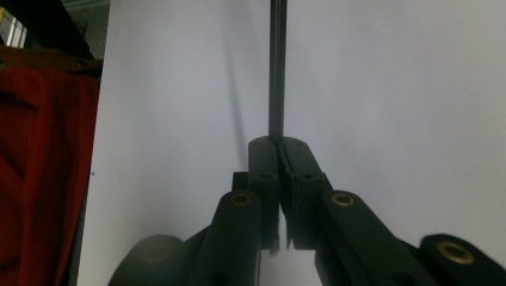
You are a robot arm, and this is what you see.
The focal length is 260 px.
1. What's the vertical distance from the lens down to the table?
~16.8 centimeters.
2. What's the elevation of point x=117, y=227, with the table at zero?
~0.0 centimeters.
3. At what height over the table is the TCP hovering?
~5.9 centimeters.
